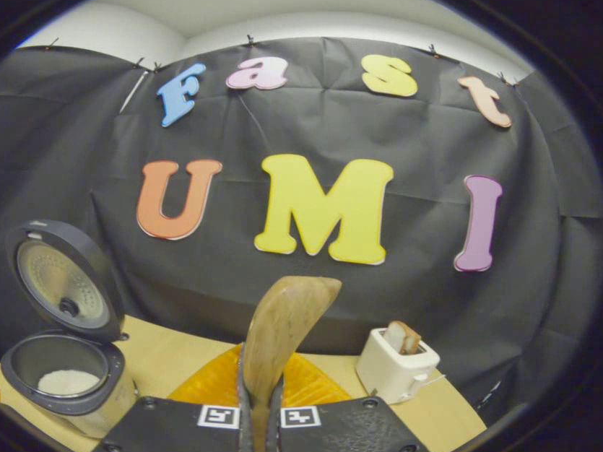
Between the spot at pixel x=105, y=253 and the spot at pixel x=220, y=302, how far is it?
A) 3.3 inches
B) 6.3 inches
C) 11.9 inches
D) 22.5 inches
D) 22.5 inches
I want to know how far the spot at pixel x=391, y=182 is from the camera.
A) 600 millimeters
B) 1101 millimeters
A) 600 millimeters
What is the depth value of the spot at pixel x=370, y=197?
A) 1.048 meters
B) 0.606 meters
B) 0.606 meters
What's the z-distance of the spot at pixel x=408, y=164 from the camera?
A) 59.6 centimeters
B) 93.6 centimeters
A) 59.6 centimeters
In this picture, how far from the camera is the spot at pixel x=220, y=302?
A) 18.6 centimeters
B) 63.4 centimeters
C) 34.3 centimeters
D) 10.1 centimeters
B) 63.4 centimeters
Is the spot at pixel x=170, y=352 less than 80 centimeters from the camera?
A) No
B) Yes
B) Yes
